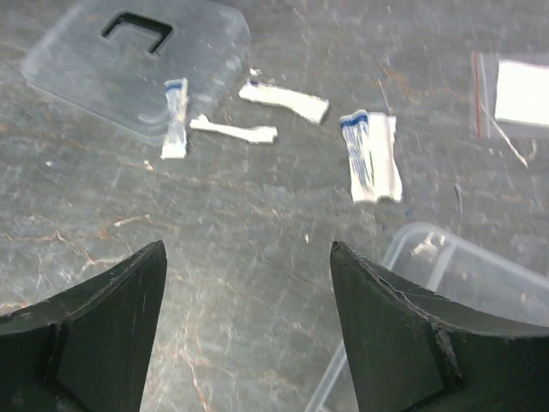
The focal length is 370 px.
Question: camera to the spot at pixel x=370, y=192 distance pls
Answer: It's roughly 30.9 cm from the lens.

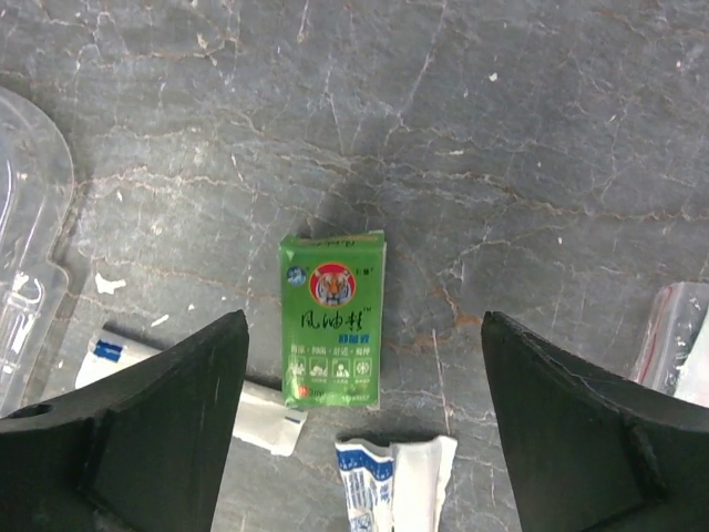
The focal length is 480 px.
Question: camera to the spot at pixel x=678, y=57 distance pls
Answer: It's roughly 15.8 cm from the lens.

